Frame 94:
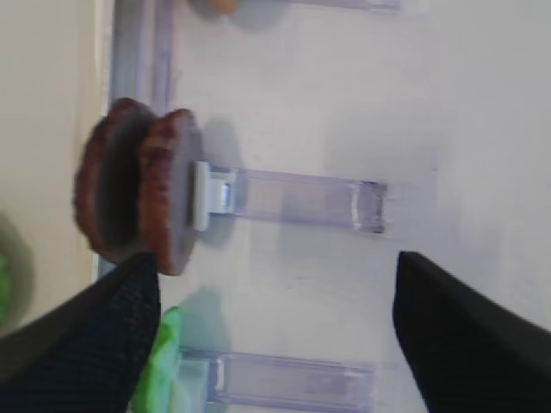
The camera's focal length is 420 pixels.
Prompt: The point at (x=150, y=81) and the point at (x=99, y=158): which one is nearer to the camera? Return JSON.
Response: {"result": "point at (x=99, y=158)"}

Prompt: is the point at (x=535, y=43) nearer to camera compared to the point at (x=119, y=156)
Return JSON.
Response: {"result": false}

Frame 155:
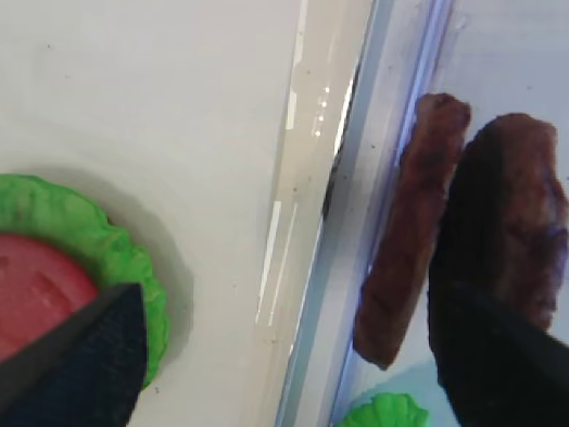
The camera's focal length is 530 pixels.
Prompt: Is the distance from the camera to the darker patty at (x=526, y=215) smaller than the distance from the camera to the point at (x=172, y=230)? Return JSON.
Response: {"result": true}

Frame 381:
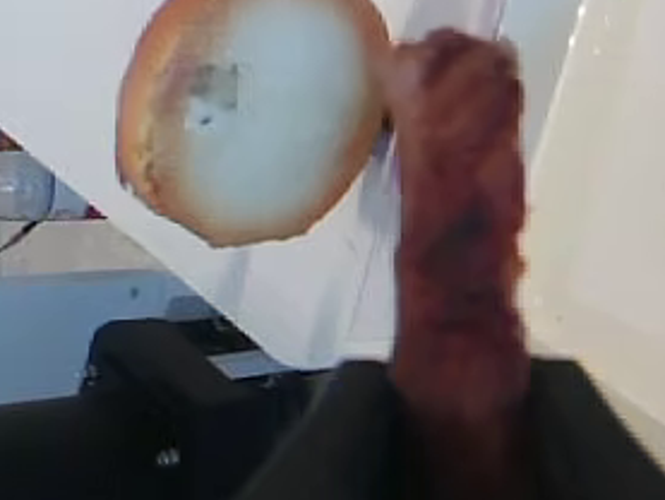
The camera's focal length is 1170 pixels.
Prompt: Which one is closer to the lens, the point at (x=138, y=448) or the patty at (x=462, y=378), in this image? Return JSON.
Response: {"result": "patty at (x=462, y=378)"}

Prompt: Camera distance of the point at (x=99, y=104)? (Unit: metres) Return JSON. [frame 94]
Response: {"result_m": 0.281}

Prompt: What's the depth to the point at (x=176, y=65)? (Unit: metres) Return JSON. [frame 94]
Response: {"result_m": 0.283}

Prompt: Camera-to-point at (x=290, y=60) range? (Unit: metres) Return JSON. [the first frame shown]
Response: {"result_m": 0.282}

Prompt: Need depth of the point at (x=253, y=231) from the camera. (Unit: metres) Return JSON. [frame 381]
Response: {"result_m": 0.387}

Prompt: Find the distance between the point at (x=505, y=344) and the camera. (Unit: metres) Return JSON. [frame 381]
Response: {"result_m": 0.105}

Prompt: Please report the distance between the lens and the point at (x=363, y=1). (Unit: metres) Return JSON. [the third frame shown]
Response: {"result_m": 0.380}

